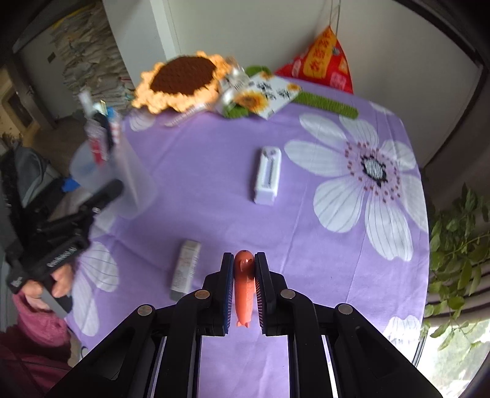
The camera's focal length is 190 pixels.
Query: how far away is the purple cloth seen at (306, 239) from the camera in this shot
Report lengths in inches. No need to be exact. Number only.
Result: 7
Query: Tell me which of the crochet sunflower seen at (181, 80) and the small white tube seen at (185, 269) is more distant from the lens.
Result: crochet sunflower
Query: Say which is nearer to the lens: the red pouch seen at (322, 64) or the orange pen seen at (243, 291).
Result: orange pen
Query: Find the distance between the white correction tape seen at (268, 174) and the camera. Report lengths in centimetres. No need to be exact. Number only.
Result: 21
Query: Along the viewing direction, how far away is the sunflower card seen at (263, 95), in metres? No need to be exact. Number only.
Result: 0.26
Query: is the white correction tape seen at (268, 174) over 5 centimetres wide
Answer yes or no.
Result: no
